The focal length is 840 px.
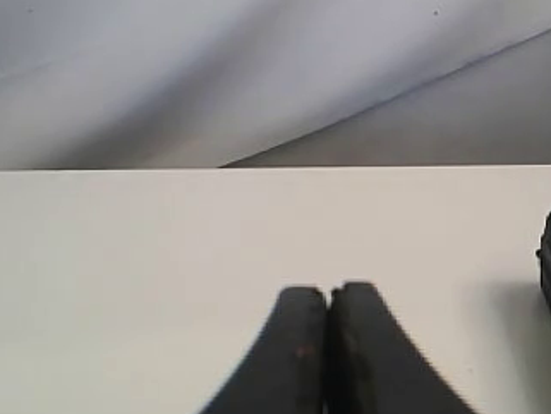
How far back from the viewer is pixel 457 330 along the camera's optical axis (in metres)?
0.495

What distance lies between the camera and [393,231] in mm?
606

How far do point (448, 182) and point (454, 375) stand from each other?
0.247m

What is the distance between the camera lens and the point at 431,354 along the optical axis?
47.7 cm

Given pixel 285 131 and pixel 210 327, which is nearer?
pixel 210 327

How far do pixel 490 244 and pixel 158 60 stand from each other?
0.479 m

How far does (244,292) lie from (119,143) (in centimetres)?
47.8

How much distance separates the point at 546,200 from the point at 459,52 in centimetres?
32.9

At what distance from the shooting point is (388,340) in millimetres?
99

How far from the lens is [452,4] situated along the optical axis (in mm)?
903

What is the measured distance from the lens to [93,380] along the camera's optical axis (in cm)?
46.9

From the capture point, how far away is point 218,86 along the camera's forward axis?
94.1 cm

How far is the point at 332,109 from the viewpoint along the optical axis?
956 mm

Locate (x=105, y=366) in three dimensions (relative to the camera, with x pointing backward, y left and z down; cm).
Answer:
(-47.9, 9.3, 8.7)

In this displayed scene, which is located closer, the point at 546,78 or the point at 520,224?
the point at 520,224

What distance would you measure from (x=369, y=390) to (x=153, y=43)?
34.05 inches

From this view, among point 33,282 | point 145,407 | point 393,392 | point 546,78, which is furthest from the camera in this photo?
point 546,78

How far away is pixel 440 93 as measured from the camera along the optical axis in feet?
3.113

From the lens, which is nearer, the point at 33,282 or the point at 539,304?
the point at 539,304

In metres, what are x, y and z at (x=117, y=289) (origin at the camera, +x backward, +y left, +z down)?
(-0.549, 0.100, 0.052)

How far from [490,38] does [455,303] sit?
0.486 meters

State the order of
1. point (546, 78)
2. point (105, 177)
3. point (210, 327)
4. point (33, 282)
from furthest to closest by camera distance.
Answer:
point (546, 78)
point (105, 177)
point (33, 282)
point (210, 327)

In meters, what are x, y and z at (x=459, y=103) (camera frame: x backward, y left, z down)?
(-0.956, -0.211, -0.118)
